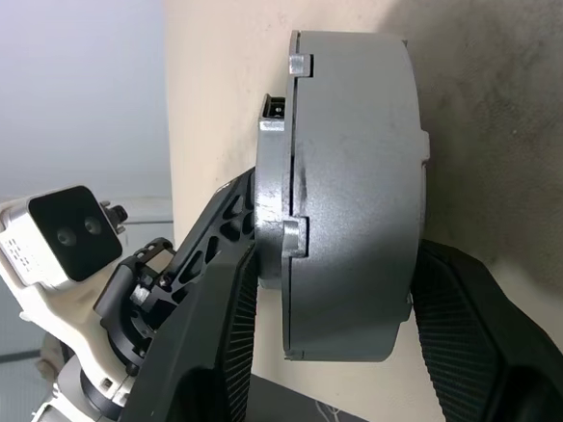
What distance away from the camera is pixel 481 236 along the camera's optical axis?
0.104 m

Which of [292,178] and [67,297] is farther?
[67,297]

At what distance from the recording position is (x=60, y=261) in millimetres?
146

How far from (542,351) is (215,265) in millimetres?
63

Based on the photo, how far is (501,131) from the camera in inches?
3.83

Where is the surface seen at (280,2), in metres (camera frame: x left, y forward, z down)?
(0.001, 0.216, -0.120)

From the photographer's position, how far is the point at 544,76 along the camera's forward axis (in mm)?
88

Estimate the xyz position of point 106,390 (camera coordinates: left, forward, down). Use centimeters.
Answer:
(7.7, 16.7, 7.9)

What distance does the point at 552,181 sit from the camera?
0.087 meters

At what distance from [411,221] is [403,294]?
0.056 feet

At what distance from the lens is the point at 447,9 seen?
0.369 ft

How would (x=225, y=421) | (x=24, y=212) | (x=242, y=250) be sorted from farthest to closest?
(x=24, y=212), (x=242, y=250), (x=225, y=421)

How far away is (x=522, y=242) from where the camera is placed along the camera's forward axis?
0.095 m

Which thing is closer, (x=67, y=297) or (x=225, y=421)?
(x=225, y=421)

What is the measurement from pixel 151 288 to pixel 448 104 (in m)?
0.132

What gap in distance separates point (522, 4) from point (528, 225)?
55 millimetres

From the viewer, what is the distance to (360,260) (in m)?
0.081

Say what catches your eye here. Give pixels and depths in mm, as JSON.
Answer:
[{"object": "housing", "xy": [355, 199], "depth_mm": 79}]
